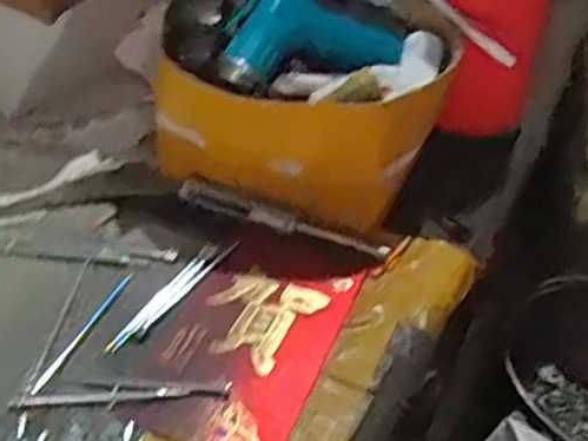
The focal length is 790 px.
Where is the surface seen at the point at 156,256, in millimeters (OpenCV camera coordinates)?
(-83, 22, 473)

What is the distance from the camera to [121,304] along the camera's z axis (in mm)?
446

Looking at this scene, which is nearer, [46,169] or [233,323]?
[233,323]

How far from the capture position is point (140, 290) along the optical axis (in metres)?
0.45

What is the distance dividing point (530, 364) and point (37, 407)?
3.142 feet

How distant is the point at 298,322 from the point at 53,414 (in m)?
0.14

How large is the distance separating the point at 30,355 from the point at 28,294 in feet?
0.15

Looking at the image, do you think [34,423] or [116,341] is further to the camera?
[116,341]

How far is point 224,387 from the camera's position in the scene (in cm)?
40.3

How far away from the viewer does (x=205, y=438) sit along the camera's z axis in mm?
387

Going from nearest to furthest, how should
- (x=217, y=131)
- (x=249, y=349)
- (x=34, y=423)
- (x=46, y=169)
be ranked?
1. (x=34, y=423)
2. (x=249, y=349)
3. (x=217, y=131)
4. (x=46, y=169)

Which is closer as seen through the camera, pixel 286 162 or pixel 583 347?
pixel 286 162

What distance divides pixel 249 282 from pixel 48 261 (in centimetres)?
12.0

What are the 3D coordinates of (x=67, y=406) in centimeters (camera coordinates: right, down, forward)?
(-11.3, 9.3, 39.5)

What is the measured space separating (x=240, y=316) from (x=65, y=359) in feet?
0.32

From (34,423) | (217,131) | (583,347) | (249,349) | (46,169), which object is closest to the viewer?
(34,423)

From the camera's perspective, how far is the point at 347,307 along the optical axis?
453 mm

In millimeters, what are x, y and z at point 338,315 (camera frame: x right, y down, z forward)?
(25, 54, 450)

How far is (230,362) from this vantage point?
1.365ft

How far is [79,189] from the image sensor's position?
0.51 meters

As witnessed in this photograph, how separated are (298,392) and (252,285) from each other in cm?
7.7

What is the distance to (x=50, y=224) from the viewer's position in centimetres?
49.6

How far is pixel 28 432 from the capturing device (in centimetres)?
38.2
